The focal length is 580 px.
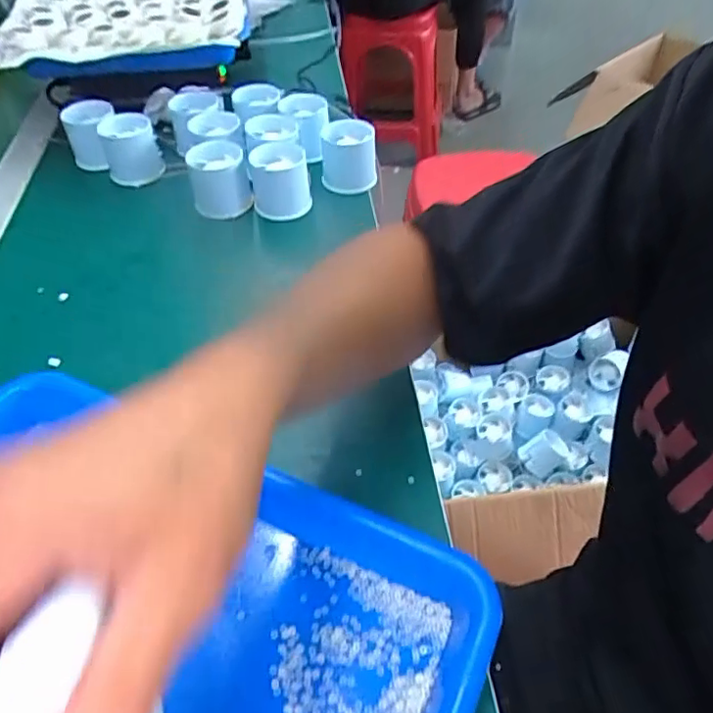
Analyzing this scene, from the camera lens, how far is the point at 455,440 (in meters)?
0.88

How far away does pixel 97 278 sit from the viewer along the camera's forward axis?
49.7 centimetres

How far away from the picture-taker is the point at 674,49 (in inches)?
54.21

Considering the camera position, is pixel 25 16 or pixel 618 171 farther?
pixel 25 16

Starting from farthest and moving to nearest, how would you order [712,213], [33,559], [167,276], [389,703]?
[167,276] → [389,703] → [712,213] → [33,559]

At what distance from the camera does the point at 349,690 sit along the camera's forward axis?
279mm

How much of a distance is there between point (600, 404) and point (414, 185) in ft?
1.54

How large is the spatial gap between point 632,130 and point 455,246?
105 millimetres

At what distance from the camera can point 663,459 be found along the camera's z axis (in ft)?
0.87

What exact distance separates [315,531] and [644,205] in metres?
0.23

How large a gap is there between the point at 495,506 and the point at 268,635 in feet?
1.37

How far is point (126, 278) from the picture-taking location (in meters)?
0.50

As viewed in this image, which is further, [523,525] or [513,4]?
[513,4]

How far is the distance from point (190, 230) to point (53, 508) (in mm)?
428

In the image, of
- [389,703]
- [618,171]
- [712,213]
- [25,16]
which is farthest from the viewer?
[25,16]

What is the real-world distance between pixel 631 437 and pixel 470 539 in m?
0.39

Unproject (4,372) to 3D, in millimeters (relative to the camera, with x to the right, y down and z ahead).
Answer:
(-269, 12, 444)

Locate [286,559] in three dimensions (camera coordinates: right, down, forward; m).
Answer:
(-0.039, 0.113, 0.324)

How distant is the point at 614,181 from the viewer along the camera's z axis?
0.24 metres

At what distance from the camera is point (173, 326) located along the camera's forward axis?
499mm

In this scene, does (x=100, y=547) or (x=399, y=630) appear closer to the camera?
(x=100, y=547)

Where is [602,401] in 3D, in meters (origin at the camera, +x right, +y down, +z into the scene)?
(0.368, 0.067, 0.868)

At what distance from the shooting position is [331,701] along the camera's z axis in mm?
276
